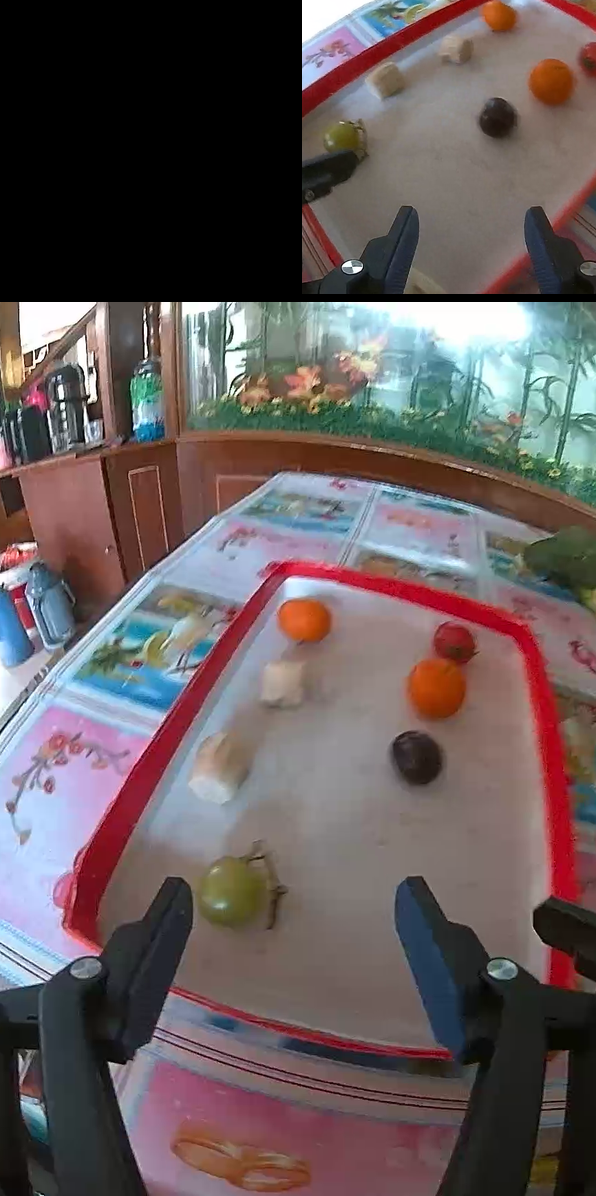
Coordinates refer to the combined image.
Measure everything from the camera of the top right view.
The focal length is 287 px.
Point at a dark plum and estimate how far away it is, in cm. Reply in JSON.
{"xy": [497, 117], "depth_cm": 19.1}
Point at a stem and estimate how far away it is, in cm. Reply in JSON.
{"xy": [361, 137], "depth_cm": 19.5}
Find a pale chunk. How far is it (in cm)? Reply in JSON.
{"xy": [421, 293], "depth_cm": 12.4}
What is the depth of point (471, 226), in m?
0.170
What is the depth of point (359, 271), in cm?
7.3
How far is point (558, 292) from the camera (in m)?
0.070
